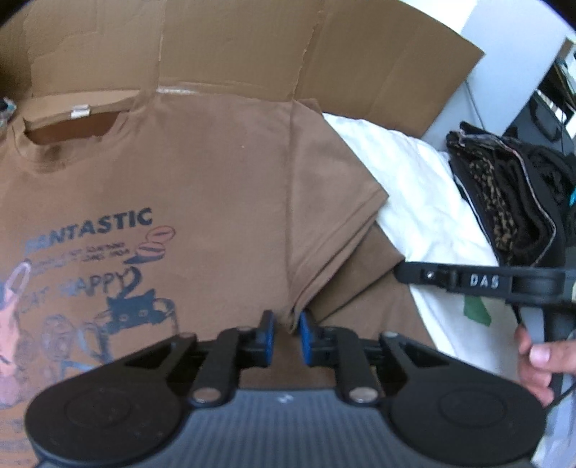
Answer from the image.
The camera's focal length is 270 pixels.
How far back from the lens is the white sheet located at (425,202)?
26.5 centimetres
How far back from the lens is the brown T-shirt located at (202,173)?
19.8 centimetres
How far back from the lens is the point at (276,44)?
24.8 centimetres
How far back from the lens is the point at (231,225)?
17.9 centimetres
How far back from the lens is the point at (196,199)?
18.3 centimetres
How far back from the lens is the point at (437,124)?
34.2 centimetres
